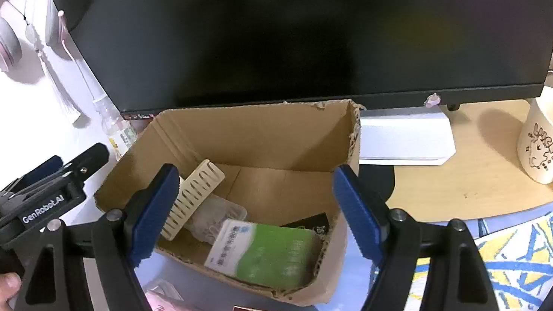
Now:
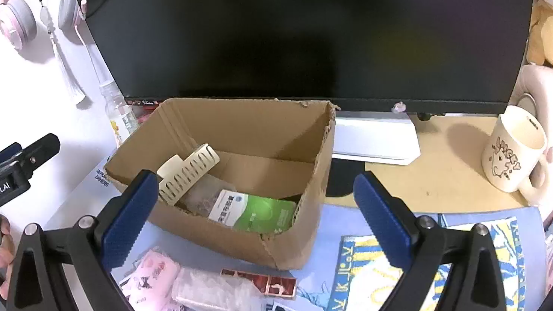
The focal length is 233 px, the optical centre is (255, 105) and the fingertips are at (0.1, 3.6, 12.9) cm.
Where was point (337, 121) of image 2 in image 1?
[361, 123]
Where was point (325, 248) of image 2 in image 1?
[354, 273]
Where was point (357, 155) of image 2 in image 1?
[385, 158]
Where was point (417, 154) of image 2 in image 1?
[452, 151]
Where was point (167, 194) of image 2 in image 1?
[168, 223]
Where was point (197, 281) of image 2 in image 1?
out of view
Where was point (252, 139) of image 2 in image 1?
[262, 150]
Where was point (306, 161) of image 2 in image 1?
[328, 170]
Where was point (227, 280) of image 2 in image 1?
out of view
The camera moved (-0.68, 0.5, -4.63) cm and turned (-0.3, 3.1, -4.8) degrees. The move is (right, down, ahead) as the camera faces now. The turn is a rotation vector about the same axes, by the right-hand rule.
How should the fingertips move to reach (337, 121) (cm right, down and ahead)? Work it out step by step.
In image 1: (361, 123)
Lens distortion: small
With the camera's turn undone = (361, 123) rotated by (0.3, -3.1, 4.8) degrees = (344, 129)
Disparity in y = 129 − 121 = 8 px, too small to triangulate
Estimated depth ≈ 27.6 cm
Right of the camera ≈ 10.1 cm
Down from the camera ≈ 1.9 cm
Offset = (right, down, depth) − fingertips = (10.1, 1.9, 27.6) − (0.1, 3.6, 12.9) = (10.0, -1.7, 14.7) cm
Would the fingertips close on that exact spot? no
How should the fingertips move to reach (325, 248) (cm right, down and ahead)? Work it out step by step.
In image 1: (354, 273)
Lens distortion: too large to triangulate
Estimated depth ≈ 20.3 cm
Right of the camera ≈ 7.3 cm
Down from the camera ≈ 14.9 cm
Offset = (right, down, depth) − fingertips = (7.3, 14.9, 20.3) − (0.1, 3.6, 12.9) = (7.2, 11.3, 7.4) cm
Would the fingertips close on that exact spot? no
